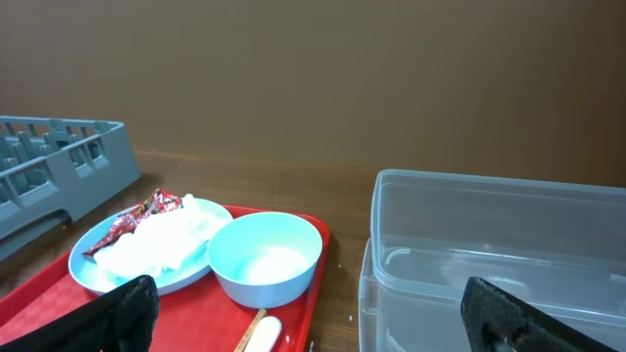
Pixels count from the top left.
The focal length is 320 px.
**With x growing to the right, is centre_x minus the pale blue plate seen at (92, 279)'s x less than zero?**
No.

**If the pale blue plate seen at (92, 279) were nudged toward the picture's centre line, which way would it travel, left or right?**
Right.

